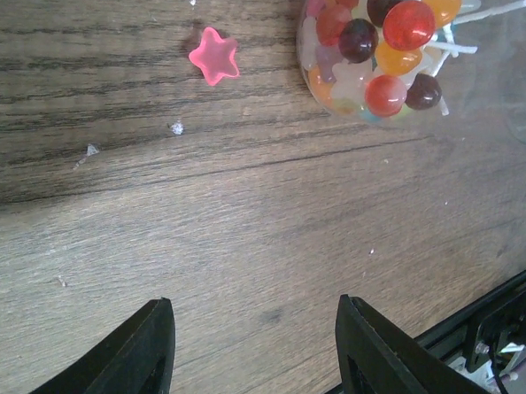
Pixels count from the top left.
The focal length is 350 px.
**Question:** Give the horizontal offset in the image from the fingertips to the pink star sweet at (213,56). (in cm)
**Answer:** Left 1.6 cm

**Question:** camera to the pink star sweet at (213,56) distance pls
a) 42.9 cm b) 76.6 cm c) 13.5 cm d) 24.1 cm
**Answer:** c

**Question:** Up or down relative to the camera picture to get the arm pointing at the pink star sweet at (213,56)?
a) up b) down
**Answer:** a

